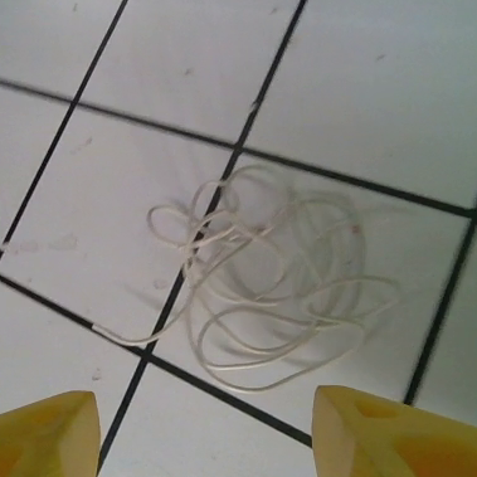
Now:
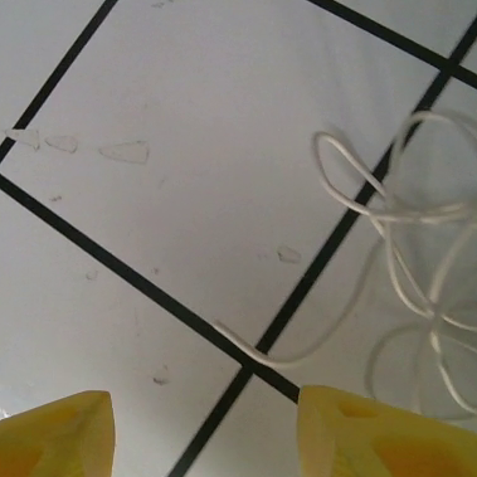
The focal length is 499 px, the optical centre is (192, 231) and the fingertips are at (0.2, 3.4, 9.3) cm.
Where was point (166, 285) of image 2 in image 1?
[94, 318]
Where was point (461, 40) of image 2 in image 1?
[242, 131]
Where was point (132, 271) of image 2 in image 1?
[74, 314]
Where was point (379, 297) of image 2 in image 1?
[204, 296]
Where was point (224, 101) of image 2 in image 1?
[114, 199]
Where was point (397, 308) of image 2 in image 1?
[216, 301]
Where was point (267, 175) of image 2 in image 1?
[141, 238]
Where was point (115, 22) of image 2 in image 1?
[51, 167]
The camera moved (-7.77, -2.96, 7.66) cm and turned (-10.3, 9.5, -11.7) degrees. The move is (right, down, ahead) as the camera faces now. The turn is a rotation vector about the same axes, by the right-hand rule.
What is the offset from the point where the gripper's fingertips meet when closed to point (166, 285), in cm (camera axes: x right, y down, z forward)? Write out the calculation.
Match in image 1: (94, 318)
Lens distortion: small
Without the rotation = (94, 318) rotated by (10.3, -9.5, 11.7) degrees = (-1, 199)
Disparity in x = -1 − 166 = -167 px
Pixels from centre = -1 − 192 = -193 px
Depth = (focal length × move right − pixels from centre × move ahead) / disparity = (499 × (-7.77) − (-193) × 7.66) / (-167) = (-3877.23 − (-1478.38)) / (-167) = -2398.85 / (-167) = 14.4 cm
Right of the camera = (x − centre x) × depth / focal length = (166 − 192) × 14.4 / 499 = -0.8 cm
Down from the camera = (y − centre y) × depth / focal length = (285 − 231) × 14.4 / 499 = 1.6 cm
Offset = (right, down, depth) − fingertips = (-0.8, 1.6, 14.4) − (0.2, 3.4, 9.3) = (-1.0, -1.8, 5.1) cm
If I closed now, would that point be between the fingertips? no
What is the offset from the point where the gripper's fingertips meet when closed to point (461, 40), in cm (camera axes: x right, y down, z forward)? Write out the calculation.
Match in image 1: (242, 131)
Lens distortion: small
Without the rotation = (242, 131) rotated by (10.3, -9.5, 11.7) degrees = (189, 39)
Disparity in x = 189 − 461 = -272 px
Pixels from centre = 189 − 192 = -3 px
Depth = (focal length × move right − pixels from centre × move ahead) / disparity = (499 × (-7.77) − (-3) × 7.66) / (-272) = (-3877.23 − (-22.98)) / (-272) = -3854.25 / (-272) = 14.2 cm
Right of the camera ≈ 7.8 cm
Down from the camera ≈ -5.5 cm
Offset = (right, down, depth) − fingertips = (7.8, -5.5, 14.2) − (0.2, 3.4, 9.3) = (7.6, -8.9, 4.9) cm
If I closed now, would that point be between the fingertips? no
